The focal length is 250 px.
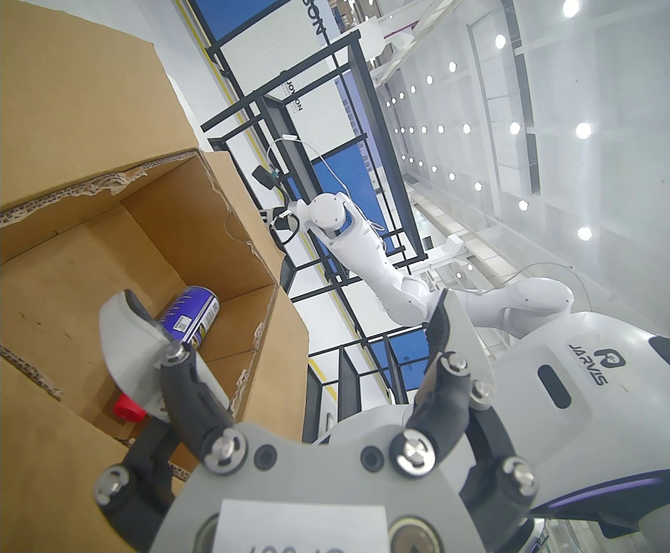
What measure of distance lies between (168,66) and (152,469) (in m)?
2.55

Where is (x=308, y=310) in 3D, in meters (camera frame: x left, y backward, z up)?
(0.126, -2.747, -0.318)

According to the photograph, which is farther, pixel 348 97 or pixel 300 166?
pixel 348 97

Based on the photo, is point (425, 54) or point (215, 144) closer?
point (215, 144)

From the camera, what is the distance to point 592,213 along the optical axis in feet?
11.54

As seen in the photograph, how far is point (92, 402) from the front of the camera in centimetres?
24.7

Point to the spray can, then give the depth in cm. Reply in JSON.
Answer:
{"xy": [192, 313], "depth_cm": 34.5}

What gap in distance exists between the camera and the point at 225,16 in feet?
7.33

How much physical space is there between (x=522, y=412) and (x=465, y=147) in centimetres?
625.0

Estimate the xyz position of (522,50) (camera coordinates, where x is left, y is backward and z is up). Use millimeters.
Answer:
(-2954, -3276, 3377)

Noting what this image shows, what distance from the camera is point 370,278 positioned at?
611mm

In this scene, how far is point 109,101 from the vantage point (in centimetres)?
18.9

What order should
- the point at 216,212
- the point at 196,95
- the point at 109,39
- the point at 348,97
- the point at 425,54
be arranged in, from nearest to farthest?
the point at 109,39
the point at 216,212
the point at 196,95
the point at 348,97
the point at 425,54

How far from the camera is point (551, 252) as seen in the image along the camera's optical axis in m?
4.29

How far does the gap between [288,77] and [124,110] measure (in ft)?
2.40

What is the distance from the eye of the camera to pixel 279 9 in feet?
7.16

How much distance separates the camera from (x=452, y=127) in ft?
16.91

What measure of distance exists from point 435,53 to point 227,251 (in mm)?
6510
